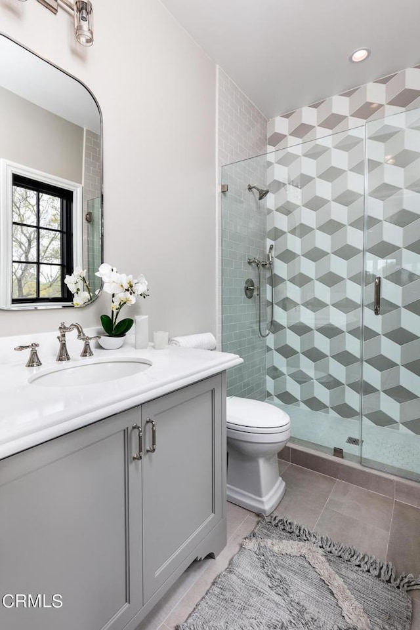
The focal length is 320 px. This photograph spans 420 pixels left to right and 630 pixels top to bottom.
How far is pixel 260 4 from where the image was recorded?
1.72m

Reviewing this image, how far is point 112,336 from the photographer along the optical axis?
4.64 ft

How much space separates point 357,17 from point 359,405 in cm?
238

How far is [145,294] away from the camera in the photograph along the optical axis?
5.49ft

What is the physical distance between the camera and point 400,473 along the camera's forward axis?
1.84m

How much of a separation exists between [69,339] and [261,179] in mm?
1901

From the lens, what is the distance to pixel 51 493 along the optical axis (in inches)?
28.7

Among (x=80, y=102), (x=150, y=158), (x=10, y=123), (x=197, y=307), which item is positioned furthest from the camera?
(x=197, y=307)

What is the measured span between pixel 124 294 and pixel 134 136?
83cm

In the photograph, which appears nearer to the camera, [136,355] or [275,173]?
[136,355]

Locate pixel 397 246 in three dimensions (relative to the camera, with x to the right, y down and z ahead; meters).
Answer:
(1.27, -0.47, 2.17)

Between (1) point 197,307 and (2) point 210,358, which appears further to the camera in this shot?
(1) point 197,307

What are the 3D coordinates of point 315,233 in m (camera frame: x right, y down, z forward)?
(0.81, -0.63, 2.45)

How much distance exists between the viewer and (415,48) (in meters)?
2.04

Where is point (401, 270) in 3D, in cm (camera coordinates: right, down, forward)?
(128, -30, 213)

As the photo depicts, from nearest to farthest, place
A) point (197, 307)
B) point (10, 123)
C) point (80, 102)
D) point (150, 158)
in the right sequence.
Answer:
1. point (10, 123)
2. point (80, 102)
3. point (150, 158)
4. point (197, 307)

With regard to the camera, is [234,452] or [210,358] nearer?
[210,358]

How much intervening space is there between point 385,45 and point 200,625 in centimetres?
312

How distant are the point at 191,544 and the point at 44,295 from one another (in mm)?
1092

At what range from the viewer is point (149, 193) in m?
1.68

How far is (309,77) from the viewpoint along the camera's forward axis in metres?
2.33

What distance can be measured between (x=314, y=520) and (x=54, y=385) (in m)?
1.41

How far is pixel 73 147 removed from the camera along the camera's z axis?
1316 millimetres
